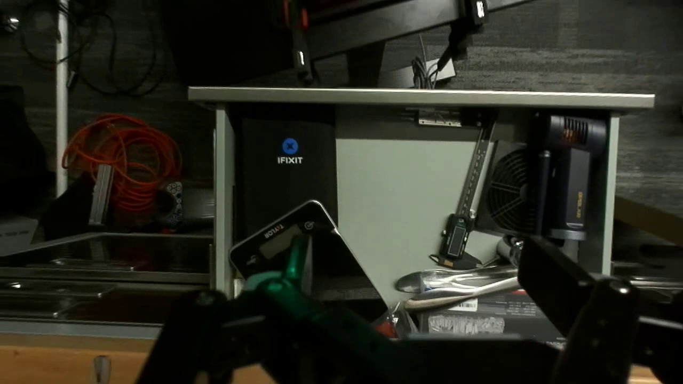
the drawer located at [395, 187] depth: 56.3 cm
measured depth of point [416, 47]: 133.8 cm
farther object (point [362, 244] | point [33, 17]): point [33, 17]
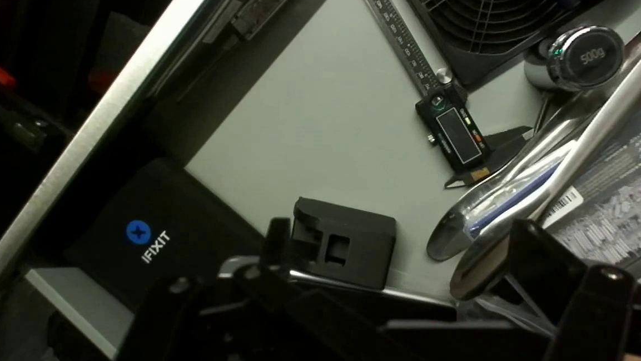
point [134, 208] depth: 33.8 cm
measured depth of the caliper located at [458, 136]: 29.9 cm
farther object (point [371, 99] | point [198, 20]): point [371, 99]
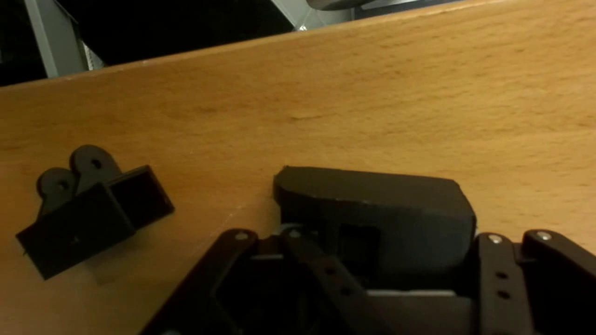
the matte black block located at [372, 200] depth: 12.5 cm
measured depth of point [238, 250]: 11.2 cm
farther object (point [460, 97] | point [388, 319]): point [460, 97]
